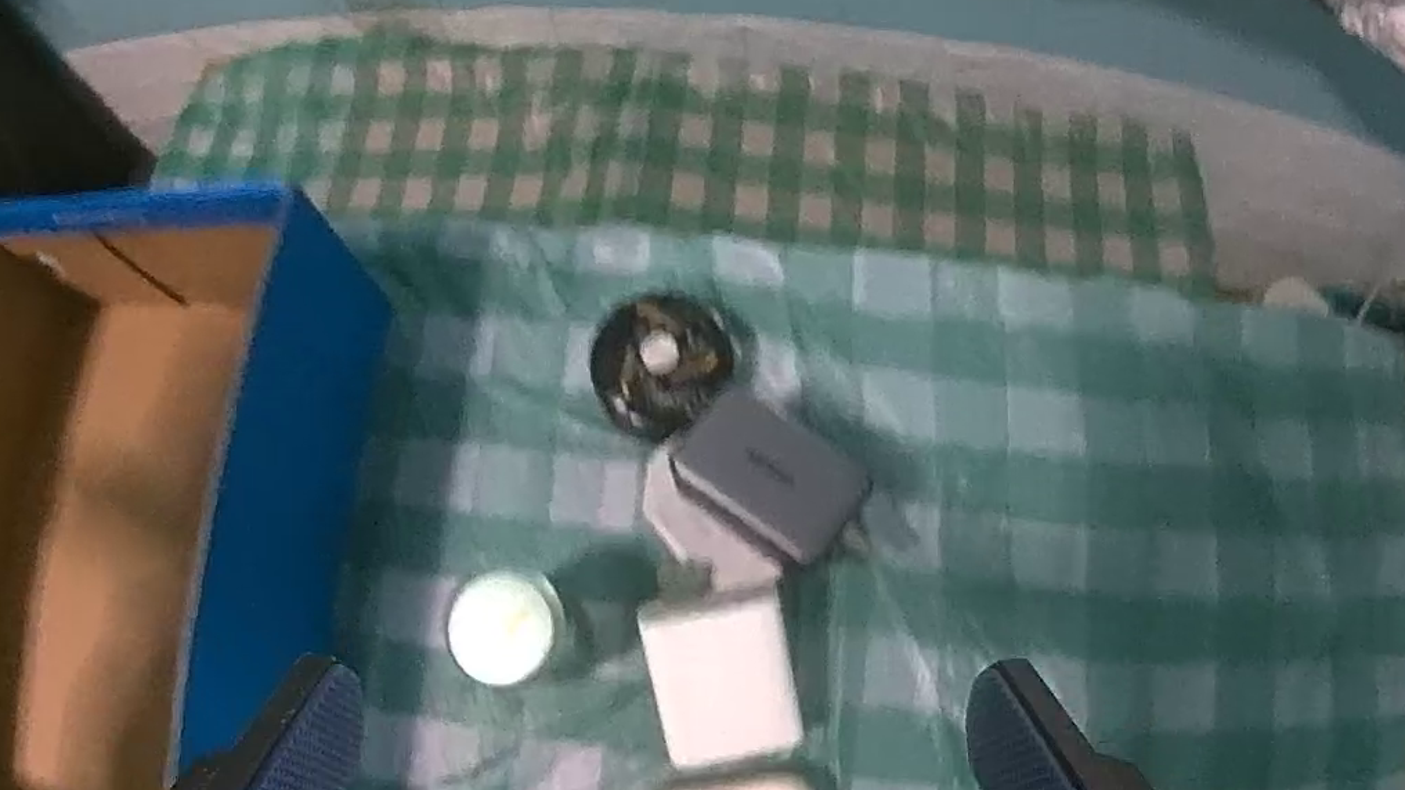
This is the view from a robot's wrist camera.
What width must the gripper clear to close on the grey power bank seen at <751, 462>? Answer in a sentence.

A gripper closing on the grey power bank seen at <751, 462> needs an opening of about 0.042 m.

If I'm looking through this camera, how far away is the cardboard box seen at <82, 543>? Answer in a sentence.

From where the picture was taken, the cardboard box seen at <82, 543> is about 0.363 m away.

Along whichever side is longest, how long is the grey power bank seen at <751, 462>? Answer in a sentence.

From one end to the other, the grey power bank seen at <751, 462> is roughly 0.063 m.

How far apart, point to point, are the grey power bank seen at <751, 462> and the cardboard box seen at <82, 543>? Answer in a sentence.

The estimated distance from the cardboard box seen at <82, 543> to the grey power bank seen at <751, 462> is 0.341 m.

